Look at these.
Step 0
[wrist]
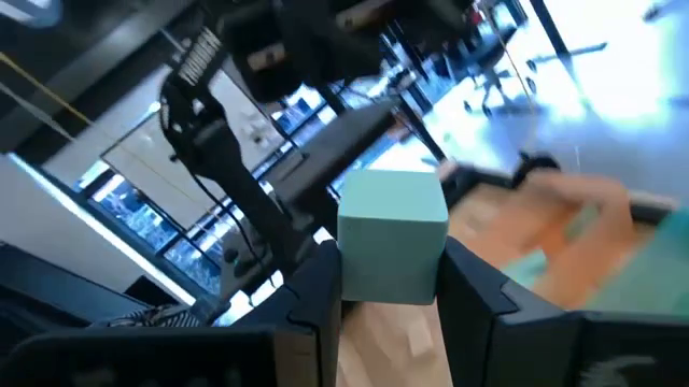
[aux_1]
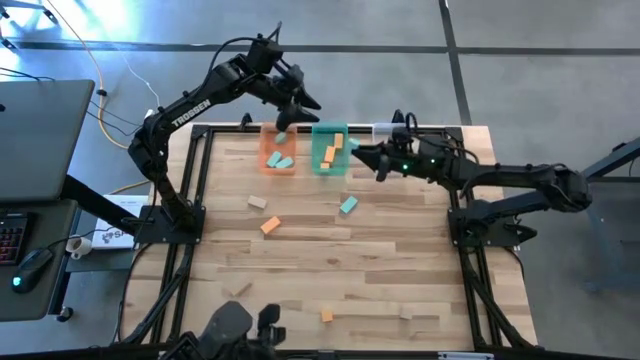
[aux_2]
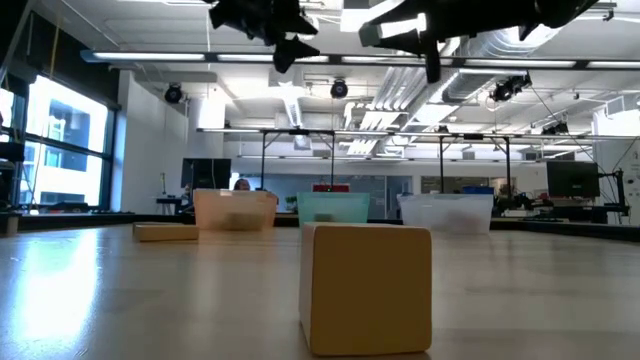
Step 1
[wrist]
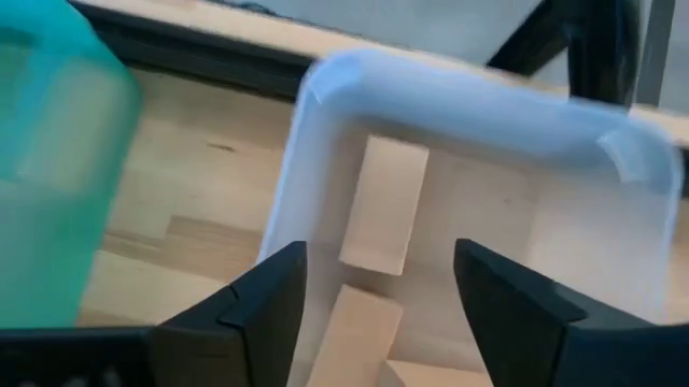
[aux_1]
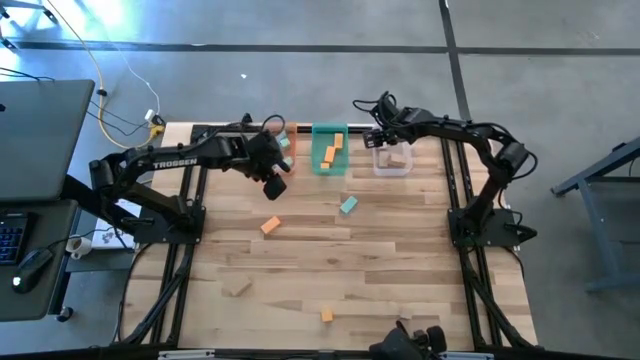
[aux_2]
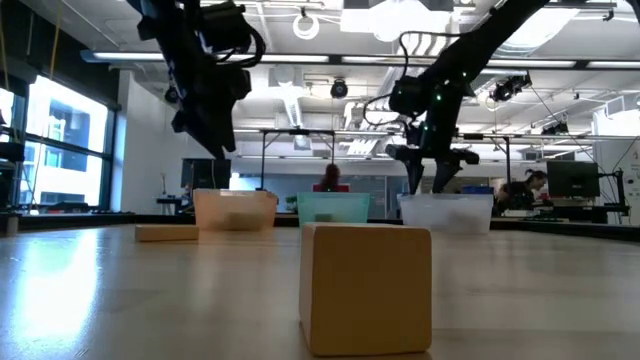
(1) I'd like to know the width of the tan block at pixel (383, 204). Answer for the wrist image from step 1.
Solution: 0.029 m
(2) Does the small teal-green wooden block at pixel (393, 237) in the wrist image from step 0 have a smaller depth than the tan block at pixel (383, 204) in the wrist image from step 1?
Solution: yes
